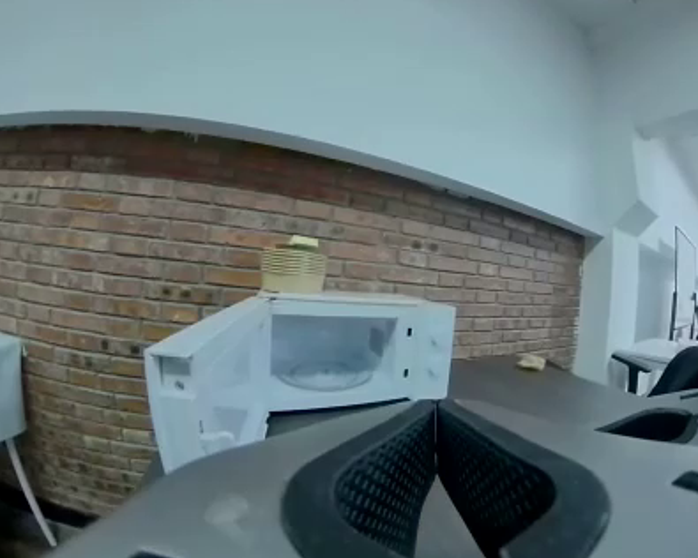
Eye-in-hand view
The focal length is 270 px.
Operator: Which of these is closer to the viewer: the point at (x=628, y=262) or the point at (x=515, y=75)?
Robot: The point at (x=515, y=75).
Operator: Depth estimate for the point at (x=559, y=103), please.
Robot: 91.9 cm.
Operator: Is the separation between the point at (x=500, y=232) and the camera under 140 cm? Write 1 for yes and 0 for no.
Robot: 1
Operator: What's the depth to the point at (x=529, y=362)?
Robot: 82.2 cm.
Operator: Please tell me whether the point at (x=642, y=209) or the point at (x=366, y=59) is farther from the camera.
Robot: The point at (x=642, y=209).
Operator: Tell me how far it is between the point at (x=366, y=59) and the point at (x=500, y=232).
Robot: 84.7 cm.
